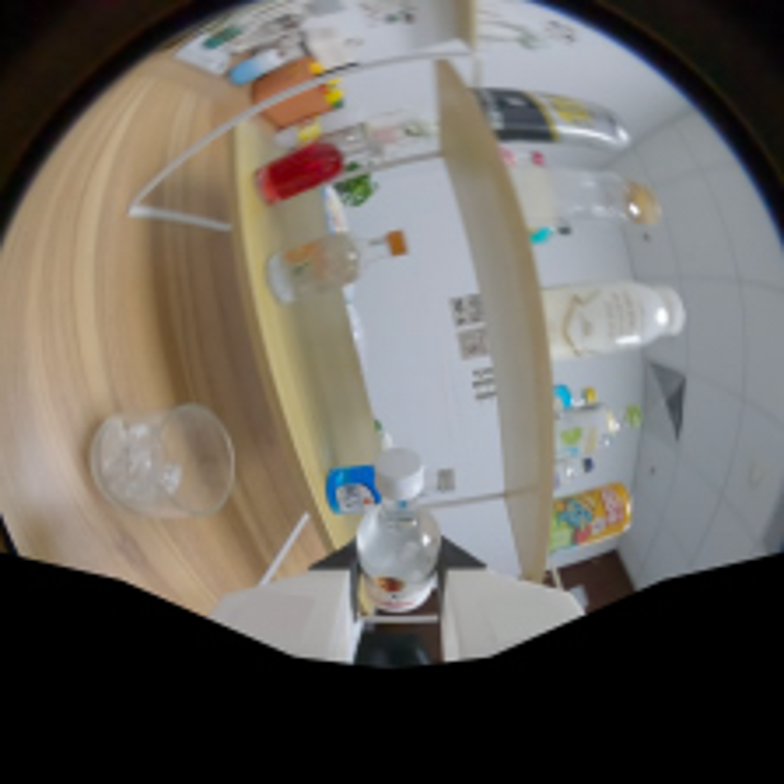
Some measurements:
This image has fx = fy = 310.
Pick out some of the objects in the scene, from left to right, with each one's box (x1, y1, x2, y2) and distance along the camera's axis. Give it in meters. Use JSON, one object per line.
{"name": "clear glass cup", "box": [91, 402, 234, 518], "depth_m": 0.182}
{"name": "red bottle", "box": [256, 144, 343, 203], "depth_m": 0.166}
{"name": "small clear bottle", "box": [266, 231, 406, 304], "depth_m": 0.181}
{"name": "blue container", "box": [326, 466, 382, 514], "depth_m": 0.224}
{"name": "white bottle", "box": [542, 280, 686, 360], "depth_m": 0.157}

